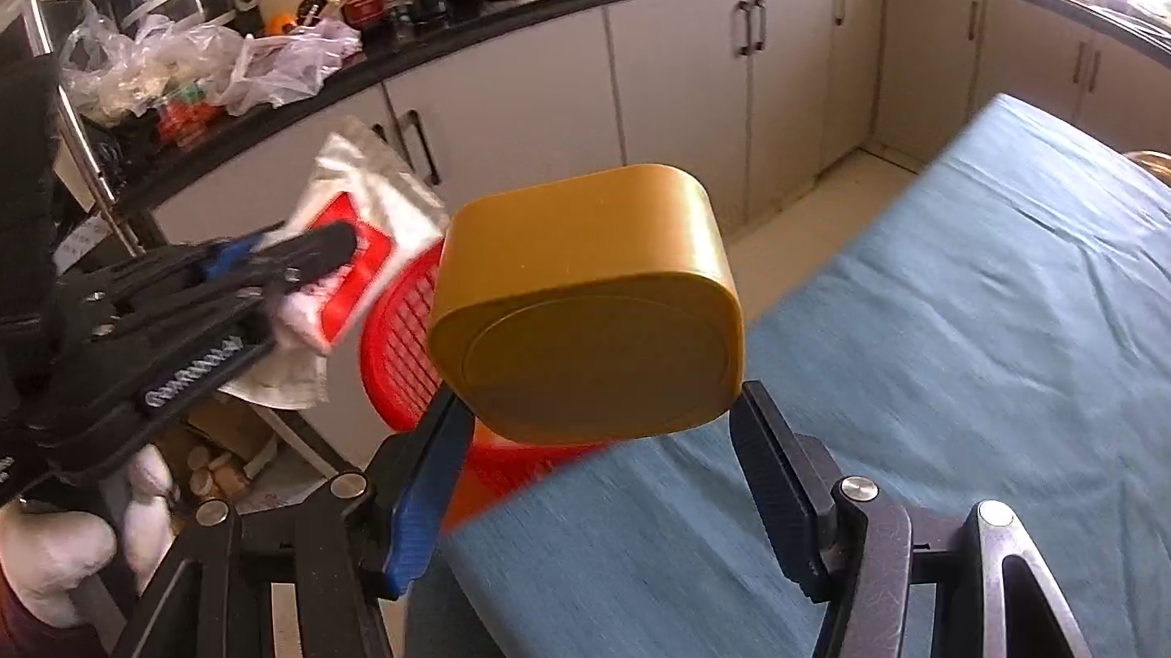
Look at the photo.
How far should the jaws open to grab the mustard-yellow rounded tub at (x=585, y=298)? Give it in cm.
About 5.7 cm across.
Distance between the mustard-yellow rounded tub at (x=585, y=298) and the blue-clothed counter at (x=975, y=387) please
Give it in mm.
roughly 224 mm
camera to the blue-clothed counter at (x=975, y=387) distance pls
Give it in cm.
Somewhere near 18.9 cm.
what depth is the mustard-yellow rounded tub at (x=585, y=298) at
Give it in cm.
That's 8.2 cm.
